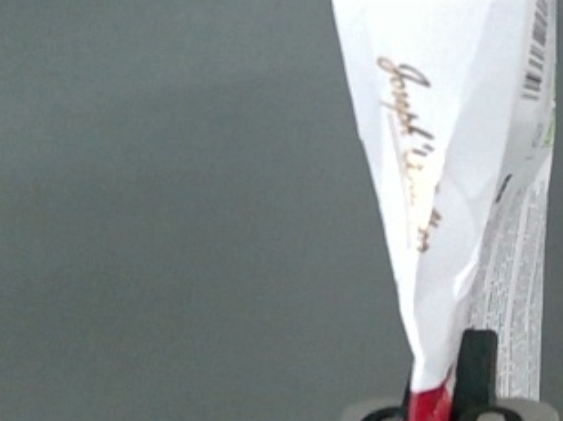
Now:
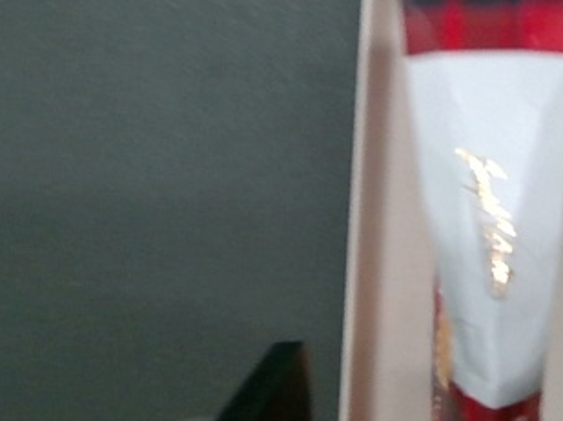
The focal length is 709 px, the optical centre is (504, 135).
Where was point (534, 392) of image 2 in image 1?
moved
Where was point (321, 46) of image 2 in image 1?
out of view
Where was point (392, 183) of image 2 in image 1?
out of view
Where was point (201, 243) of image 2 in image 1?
out of view
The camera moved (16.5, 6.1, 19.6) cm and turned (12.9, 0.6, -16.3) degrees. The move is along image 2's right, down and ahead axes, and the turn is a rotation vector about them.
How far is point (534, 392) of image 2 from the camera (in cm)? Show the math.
Match in image 1: it moved, so can't triangulate
Depth by eye ≈ 14.8 cm
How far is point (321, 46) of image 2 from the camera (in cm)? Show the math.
Match in image 1: out of view, so can't triangulate
Depth by eye ≈ 25.9 cm
